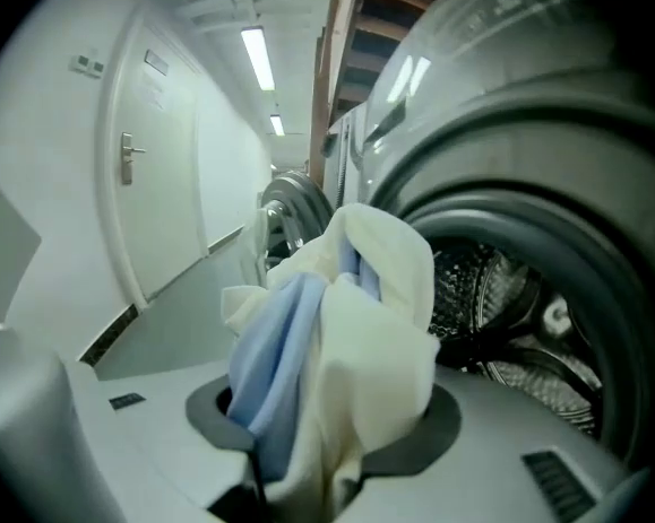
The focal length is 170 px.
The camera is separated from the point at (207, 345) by 67 cm.
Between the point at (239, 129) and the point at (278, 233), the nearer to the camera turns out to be the point at (278, 233).
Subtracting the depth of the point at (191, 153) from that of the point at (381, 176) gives -107 cm.
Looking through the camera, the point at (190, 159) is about 128 cm away.
